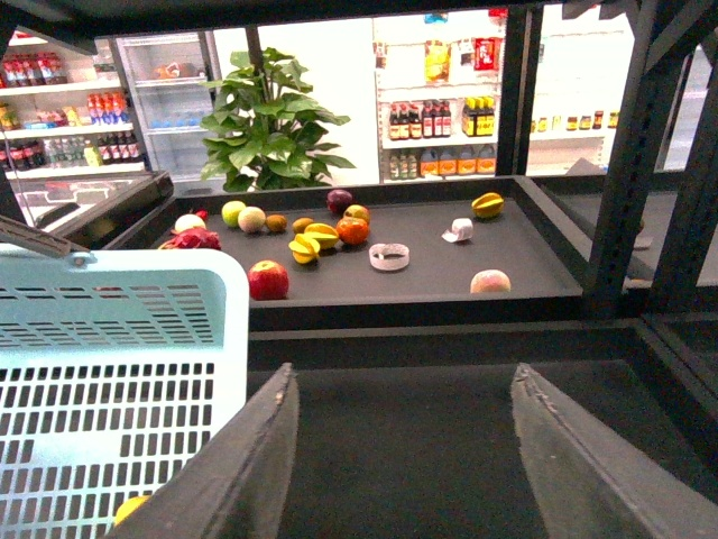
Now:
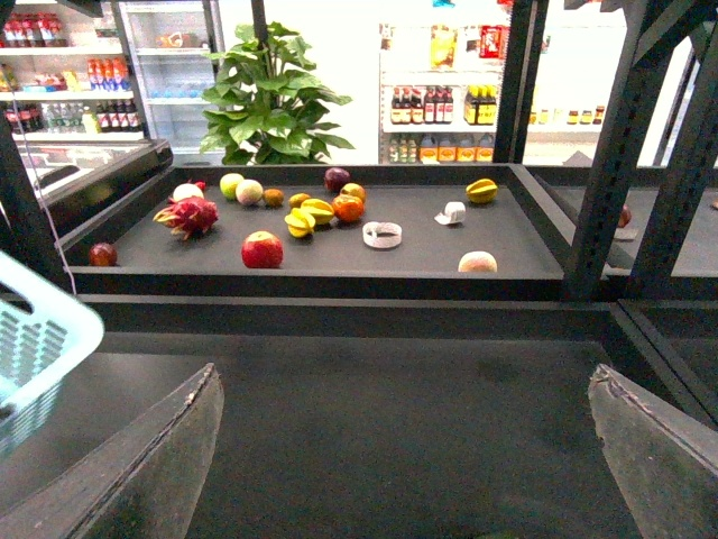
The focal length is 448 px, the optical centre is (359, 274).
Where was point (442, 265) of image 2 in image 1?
[453, 286]
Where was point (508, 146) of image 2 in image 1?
[511, 157]
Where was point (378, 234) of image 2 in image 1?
[385, 256]
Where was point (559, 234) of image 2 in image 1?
[572, 247]
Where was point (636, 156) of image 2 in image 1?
[652, 165]
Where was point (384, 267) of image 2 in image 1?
[394, 291]
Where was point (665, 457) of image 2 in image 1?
on the gripper
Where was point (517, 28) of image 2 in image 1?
[513, 40]
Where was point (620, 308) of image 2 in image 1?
[645, 323]
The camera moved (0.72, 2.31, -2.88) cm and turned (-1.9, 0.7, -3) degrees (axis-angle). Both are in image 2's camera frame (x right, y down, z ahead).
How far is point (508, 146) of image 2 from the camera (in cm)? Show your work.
In image 1: (511, 157)
Lens distortion: small
Without the rotation = (511, 157) rotated by (1.9, -0.7, 3) degrees = (513, 150)
Shift in x = 513 - 508 = 5 px, too small to triangulate
Estimated depth ≈ 180.7 cm
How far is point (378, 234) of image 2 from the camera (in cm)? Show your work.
In image 1: (385, 256)
Lens distortion: small
Without the rotation = (385, 256) rotated by (1.9, -0.7, 3) degrees = (381, 242)
Shift in y = 242 - 234 = 8 px, too small to triangulate
Estimated depth ≈ 114.9 cm
